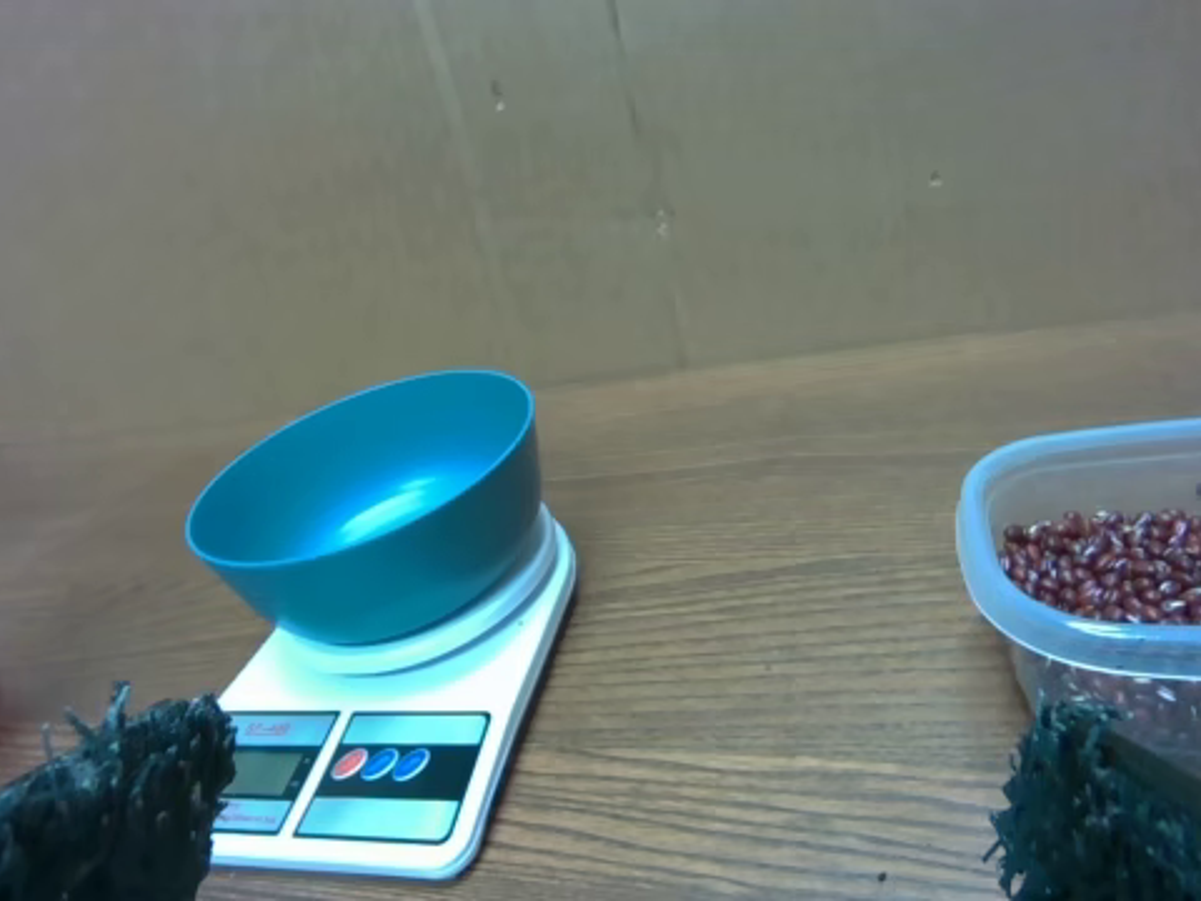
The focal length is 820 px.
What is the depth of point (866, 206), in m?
0.56
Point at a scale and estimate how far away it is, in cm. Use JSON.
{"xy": [376, 724], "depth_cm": 34.3}
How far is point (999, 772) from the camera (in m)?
0.28
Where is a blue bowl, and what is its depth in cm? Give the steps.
Location: (399, 541)
Edge pixels: (233, 588), (533, 438)
Size in the image = √((533 − 233)² + (588 − 438)²) = 335 px
True size ≈ 14.0 cm
Depth = focal length × true size / size in the image = 820 × 14.0 / 335 = 34.3 cm
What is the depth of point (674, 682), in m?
0.35
